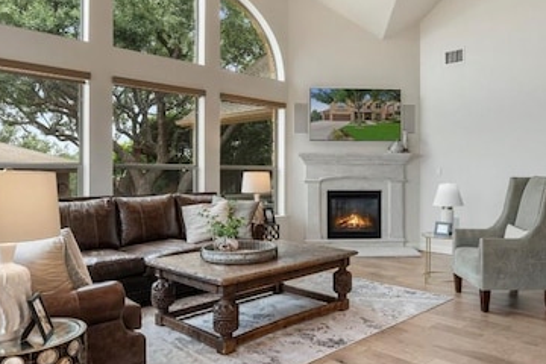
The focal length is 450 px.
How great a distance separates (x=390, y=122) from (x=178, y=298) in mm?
3911

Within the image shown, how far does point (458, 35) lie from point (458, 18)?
0.23 metres

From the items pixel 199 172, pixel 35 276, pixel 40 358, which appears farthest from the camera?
pixel 199 172

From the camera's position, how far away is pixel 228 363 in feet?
9.27

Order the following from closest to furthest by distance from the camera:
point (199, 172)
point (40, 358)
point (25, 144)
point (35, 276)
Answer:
point (40, 358), point (35, 276), point (25, 144), point (199, 172)

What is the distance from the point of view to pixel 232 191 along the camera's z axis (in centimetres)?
650

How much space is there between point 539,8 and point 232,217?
449 centimetres

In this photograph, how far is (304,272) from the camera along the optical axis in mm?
3362

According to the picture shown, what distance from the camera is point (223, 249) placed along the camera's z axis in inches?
137

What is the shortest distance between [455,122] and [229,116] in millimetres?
3176

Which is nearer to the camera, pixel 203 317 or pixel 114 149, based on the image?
pixel 203 317

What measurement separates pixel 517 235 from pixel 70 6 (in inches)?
200

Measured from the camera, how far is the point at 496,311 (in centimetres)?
351

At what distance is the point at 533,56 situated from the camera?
5057 millimetres

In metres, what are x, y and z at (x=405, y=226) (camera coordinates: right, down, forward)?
(2.01, 0.67, 6.48)

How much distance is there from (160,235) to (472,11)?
488 centimetres

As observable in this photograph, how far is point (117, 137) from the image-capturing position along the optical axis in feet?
17.6

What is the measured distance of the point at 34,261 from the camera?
2.27m

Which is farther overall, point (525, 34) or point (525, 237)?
point (525, 34)

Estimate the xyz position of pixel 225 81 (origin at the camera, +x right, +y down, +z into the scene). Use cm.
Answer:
(-61, -137, 616)

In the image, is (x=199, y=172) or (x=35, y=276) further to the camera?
(x=199, y=172)

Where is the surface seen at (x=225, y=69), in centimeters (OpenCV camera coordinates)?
(-62, -156, 624)

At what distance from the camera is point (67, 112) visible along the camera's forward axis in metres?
5.00
